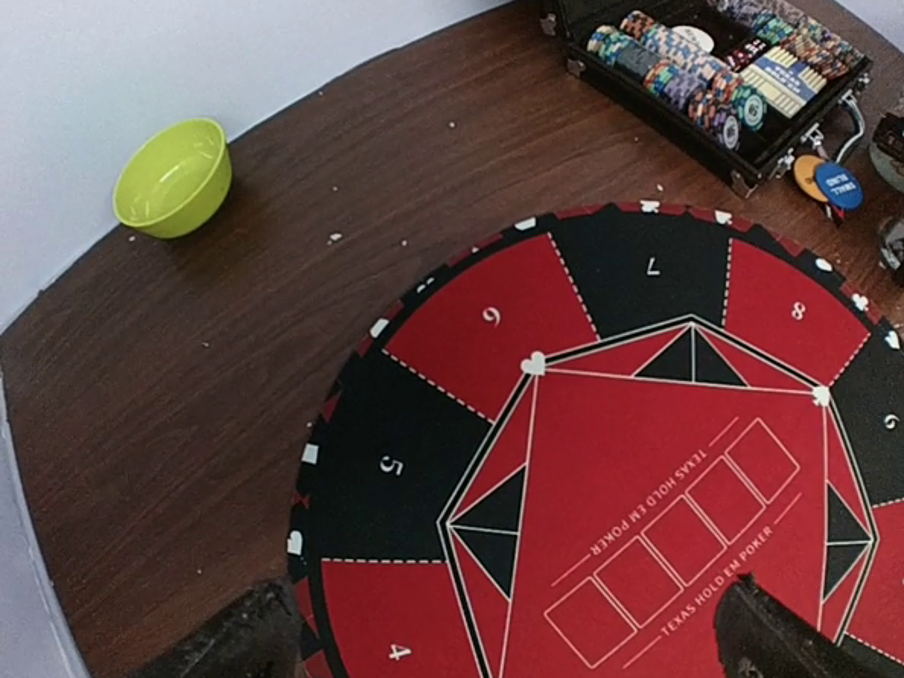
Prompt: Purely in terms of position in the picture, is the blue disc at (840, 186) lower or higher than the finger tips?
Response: higher

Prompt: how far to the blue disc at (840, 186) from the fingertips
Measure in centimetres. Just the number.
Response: 43.2

